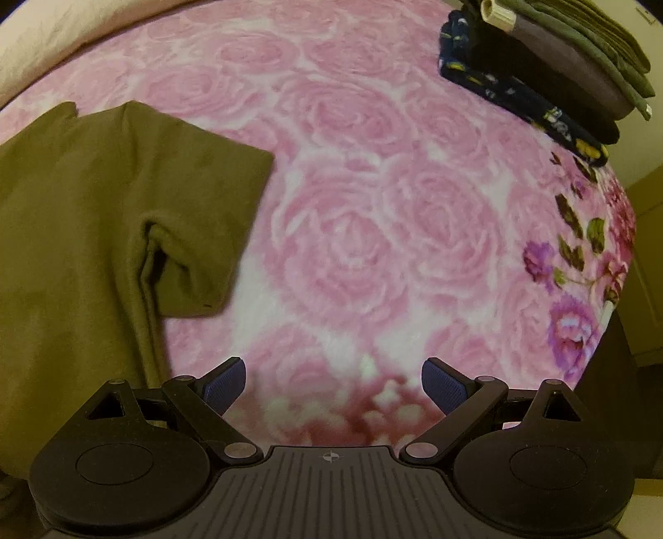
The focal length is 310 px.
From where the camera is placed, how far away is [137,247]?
16.7cm

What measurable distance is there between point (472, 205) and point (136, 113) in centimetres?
33.8

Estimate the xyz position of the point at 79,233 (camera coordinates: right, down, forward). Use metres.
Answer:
(-0.184, -0.039, 0.168)

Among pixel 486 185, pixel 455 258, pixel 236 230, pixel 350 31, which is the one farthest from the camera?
pixel 350 31

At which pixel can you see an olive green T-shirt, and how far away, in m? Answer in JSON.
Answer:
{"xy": [82, 215], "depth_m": 0.173}

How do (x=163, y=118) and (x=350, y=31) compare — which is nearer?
(x=163, y=118)

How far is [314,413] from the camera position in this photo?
196 mm

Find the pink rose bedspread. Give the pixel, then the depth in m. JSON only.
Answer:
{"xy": [372, 233], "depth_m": 0.242}

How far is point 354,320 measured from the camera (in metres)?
0.219

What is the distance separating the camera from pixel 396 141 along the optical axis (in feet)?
0.914

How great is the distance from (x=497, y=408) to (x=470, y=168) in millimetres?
281

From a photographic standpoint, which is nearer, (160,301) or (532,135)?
(160,301)

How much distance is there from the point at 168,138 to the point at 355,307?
0.710 ft

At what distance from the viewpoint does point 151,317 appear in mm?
174

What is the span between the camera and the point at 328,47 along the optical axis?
317 mm

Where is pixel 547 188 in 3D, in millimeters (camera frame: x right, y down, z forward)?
(276, -127, 313)

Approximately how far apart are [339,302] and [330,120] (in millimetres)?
181

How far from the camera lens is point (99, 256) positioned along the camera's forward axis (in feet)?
0.539

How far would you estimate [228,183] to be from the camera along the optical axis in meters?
0.219
